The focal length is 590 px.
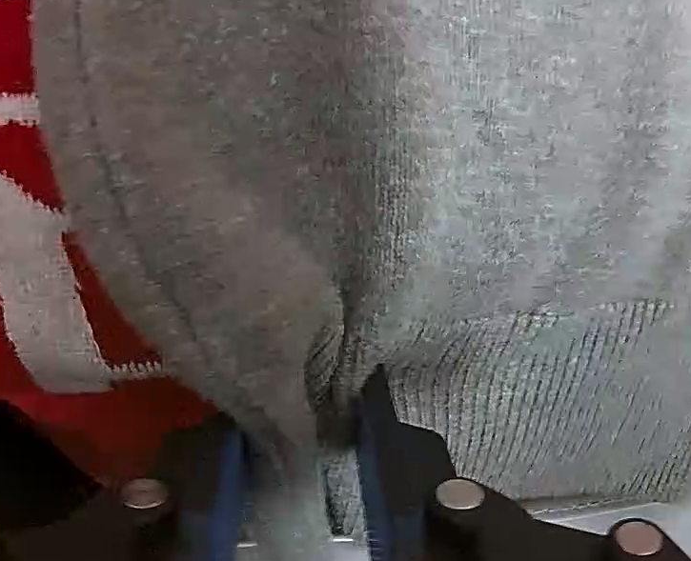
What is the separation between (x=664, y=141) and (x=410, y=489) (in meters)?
0.120

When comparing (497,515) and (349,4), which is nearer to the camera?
(497,515)

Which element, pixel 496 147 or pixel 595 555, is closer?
pixel 595 555

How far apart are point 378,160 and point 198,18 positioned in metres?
0.050

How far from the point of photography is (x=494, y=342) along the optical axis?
157 millimetres

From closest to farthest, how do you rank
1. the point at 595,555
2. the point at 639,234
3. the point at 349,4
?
the point at 595,555 < the point at 349,4 < the point at 639,234

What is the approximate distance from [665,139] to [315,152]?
4.01 inches

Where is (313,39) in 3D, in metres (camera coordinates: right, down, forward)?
(-0.006, -0.051, 0.117)

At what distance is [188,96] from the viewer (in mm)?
115

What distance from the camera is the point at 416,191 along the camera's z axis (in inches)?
5.08

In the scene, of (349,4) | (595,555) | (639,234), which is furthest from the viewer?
(639,234)

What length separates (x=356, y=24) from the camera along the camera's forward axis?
4.62 inches

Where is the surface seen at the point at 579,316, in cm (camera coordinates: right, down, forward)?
(6.9, 1.2, 16.3)

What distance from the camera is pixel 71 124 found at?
0.108m

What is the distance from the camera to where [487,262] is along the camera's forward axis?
145 millimetres

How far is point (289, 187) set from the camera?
4.93 inches

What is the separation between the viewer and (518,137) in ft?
0.448

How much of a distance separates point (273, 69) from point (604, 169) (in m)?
0.091

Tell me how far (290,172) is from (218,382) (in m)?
0.047

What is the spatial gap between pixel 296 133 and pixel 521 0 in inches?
2.56

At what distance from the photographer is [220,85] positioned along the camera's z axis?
0.385 feet

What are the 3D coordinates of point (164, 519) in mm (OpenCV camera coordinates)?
(-27, 37, 82)
